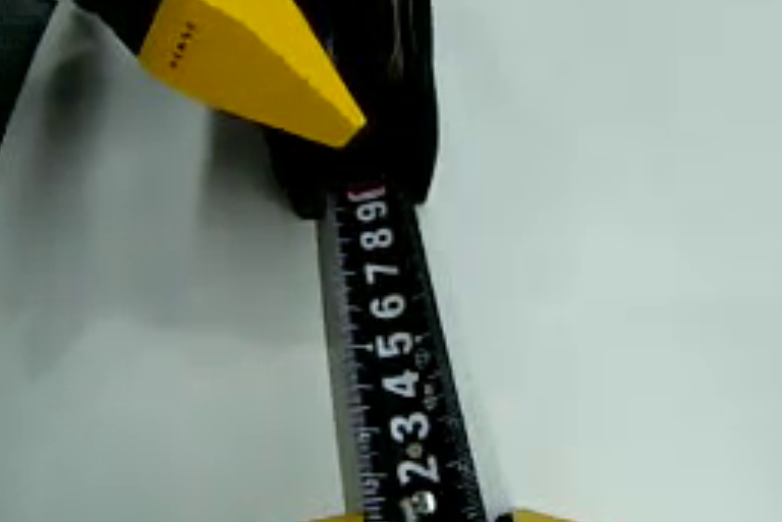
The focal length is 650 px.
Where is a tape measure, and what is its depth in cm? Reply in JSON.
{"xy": [407, 456], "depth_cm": 11.6}
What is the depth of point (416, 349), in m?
0.130
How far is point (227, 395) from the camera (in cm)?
14.9
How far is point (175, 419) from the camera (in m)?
0.145
